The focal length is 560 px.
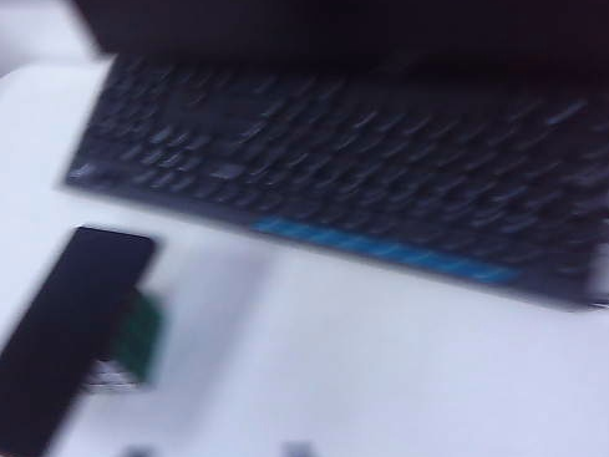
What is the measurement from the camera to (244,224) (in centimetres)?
43.3

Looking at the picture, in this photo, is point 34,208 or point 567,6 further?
point 34,208

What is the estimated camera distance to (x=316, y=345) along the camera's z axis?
0.377 meters

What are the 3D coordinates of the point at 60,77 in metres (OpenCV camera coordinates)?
(-0.279, -0.172, 0.637)

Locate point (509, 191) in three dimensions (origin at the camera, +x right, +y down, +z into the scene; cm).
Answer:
(13.3, -2.4, 37.6)

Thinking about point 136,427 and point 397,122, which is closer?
point 136,427

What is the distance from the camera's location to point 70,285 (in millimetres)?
366

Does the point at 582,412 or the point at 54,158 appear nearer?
the point at 582,412

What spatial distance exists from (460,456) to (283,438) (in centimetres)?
10.3

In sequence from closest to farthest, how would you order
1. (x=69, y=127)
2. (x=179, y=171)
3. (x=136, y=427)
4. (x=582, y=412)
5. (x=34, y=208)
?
1. (x=582, y=412)
2. (x=136, y=427)
3. (x=179, y=171)
4. (x=34, y=208)
5. (x=69, y=127)

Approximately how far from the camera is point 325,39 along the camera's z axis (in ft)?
1.387

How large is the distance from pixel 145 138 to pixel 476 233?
0.940 ft

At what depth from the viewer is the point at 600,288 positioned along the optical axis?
0.353 m

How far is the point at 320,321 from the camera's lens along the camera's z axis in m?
0.387

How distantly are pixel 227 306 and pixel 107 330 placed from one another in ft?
0.309

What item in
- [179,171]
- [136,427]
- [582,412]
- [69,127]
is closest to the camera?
[582,412]

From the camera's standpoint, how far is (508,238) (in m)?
0.367

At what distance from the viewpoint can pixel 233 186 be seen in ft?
1.454

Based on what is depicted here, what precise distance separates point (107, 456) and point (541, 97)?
0.372 meters

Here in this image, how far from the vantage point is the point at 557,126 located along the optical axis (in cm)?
38.2

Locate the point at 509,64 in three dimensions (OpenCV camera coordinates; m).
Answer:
(0.139, -0.112, 0.394)

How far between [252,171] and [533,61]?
8.31 inches

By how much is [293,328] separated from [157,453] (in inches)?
4.65
